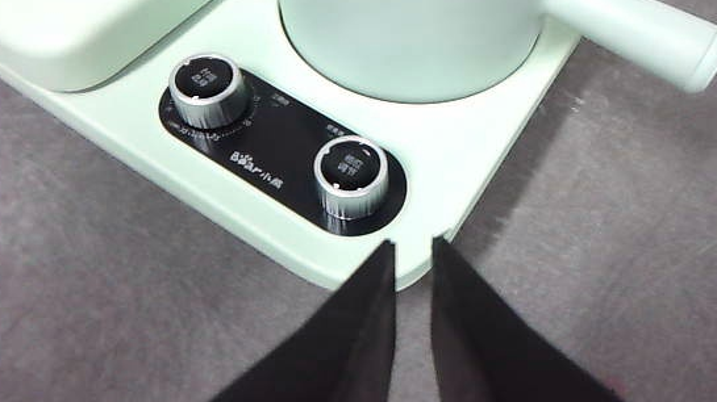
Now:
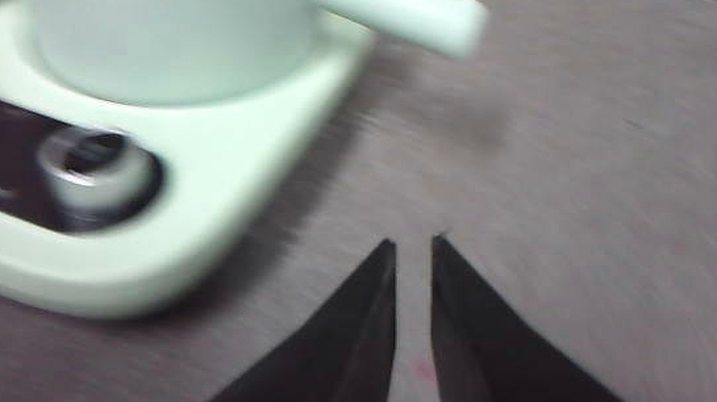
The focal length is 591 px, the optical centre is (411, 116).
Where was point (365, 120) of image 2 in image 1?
[572, 101]
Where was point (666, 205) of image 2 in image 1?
out of view
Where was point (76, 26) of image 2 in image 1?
[331, 34]
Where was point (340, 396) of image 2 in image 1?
on the gripper
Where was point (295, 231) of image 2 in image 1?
[498, 220]
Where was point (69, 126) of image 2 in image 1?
[321, 120]
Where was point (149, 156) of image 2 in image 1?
[385, 159]
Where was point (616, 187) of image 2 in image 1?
out of view
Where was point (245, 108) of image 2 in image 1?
[466, 109]
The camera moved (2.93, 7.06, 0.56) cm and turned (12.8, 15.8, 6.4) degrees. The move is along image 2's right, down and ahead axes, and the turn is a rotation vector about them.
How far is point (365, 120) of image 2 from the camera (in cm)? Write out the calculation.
In image 1: (572, 101)
Lens distortion: small
Corrected for the turn = (572, 101) rotated by (-12.8, -15.8, -6.4) degrees = (411, 225)
Disparity in y = 225 − 120 = 105 px
Pixels from centre = 225 − 116 = 109 px
Depth = (focal length × move down − pixels from centre × move ahead) ÷ disparity = (591 × 7.06 − 109 × 0.56) ÷ 105 = (4172.46 − 61.04) ÷ 105 = 4111.42 ÷ 105 = 39.2 cm
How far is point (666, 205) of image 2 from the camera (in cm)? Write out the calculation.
In image 1: out of view, so can't triangulate
Depth by eye ≈ 37.2 cm
